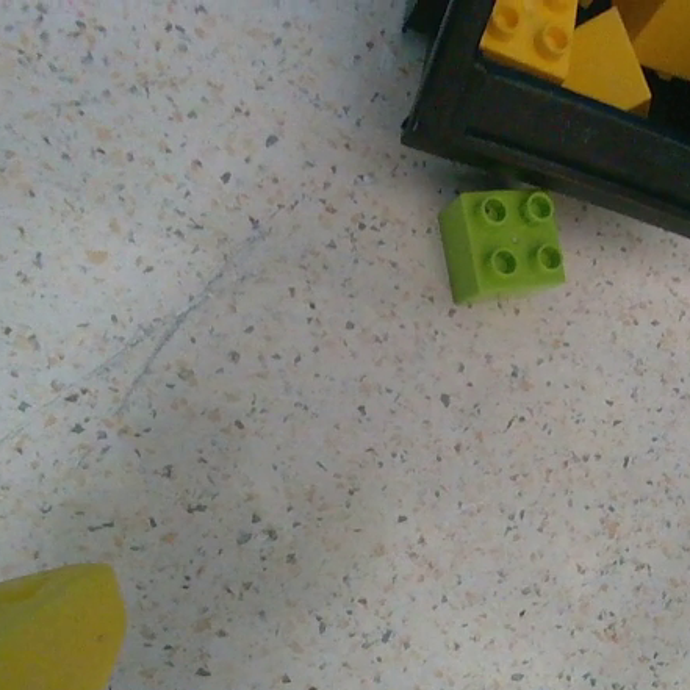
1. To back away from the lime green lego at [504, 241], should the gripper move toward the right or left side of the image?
left
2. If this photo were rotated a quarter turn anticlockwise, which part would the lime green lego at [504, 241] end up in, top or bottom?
top
